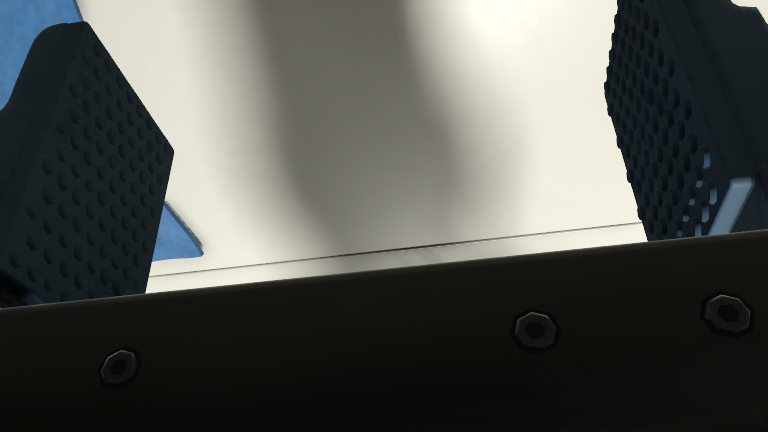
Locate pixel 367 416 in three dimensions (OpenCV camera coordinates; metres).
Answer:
(-0.002, 0.019, 0.061)

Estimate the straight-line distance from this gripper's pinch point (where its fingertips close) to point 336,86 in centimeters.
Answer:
17.8

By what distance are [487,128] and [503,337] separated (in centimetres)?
26.1

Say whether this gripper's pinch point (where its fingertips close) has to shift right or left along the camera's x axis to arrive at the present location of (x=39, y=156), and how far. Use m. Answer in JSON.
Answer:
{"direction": "left", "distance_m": 0.049}

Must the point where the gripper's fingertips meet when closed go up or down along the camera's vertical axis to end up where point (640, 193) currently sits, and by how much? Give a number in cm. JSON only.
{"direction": "down", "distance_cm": 2.7}

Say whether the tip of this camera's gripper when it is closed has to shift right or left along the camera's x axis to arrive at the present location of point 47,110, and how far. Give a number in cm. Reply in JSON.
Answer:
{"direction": "left", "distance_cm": 5.1}

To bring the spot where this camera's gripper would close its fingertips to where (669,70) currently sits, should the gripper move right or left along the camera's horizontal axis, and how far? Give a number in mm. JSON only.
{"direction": "right", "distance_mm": 45}

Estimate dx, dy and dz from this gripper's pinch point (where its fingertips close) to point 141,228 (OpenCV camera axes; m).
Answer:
(-0.044, 0.033, 0.002)

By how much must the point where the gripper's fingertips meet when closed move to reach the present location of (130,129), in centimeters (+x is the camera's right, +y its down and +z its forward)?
(-4.7, 1.4, 0.2)

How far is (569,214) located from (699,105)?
0.896ft

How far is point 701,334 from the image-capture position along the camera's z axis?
0.060 m

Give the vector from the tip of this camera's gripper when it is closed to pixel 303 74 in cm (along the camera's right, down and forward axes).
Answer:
(-3.3, -3.4, 17.1)

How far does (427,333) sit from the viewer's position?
0.213ft

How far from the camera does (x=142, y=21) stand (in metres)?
0.283

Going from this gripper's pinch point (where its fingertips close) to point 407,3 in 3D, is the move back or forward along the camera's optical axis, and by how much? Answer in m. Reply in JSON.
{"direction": "forward", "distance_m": 0.148}

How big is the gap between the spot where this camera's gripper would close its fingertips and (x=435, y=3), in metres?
0.161

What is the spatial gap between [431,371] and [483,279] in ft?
0.037

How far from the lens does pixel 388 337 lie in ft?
0.215

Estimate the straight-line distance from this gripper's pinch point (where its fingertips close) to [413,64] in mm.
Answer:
172

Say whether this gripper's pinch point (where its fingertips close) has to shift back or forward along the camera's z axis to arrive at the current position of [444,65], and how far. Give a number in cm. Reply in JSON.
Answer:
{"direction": "forward", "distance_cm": 16.7}
